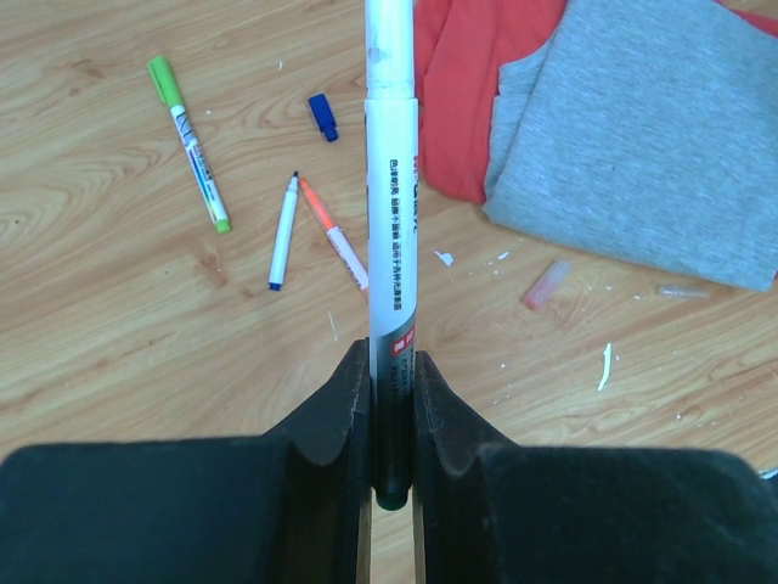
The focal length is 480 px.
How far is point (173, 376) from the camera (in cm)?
33.4
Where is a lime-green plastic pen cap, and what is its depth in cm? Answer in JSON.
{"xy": [161, 69], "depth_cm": 34.4}
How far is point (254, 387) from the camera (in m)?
0.333
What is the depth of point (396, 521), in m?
0.325
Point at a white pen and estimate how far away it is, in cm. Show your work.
Location: (289, 200)
Edges: (274, 290), (294, 171)
Span in pixels = √((294 − 274)² + (290 − 171)²) = 121 px
Actual span ≈ 8.7 cm
Depth = focal length × actual span ÷ span in pixels = 480 × 8.7 ÷ 121 = 34.5 cm
